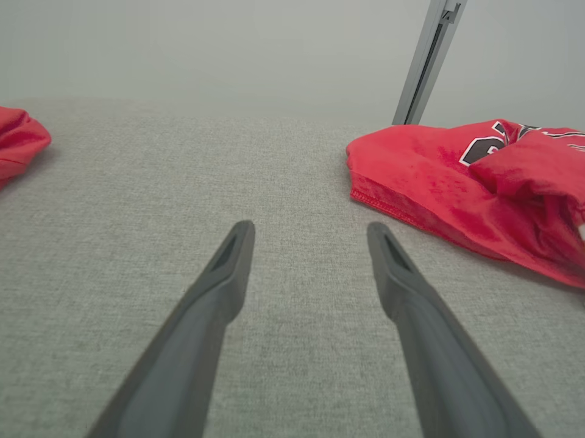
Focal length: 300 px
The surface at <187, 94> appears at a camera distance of 661 millimetres.
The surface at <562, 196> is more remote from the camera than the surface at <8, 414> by 54 millimetres.
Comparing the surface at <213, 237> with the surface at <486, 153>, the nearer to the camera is the surface at <213, 237>.
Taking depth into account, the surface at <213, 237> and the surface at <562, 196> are 222 millimetres apart.
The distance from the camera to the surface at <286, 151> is 278 millimetres.
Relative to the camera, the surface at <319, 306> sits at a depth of 157 millimetres.
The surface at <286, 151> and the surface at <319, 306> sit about 164 millimetres from each other.
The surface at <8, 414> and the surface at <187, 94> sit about 657 millimetres from each other.
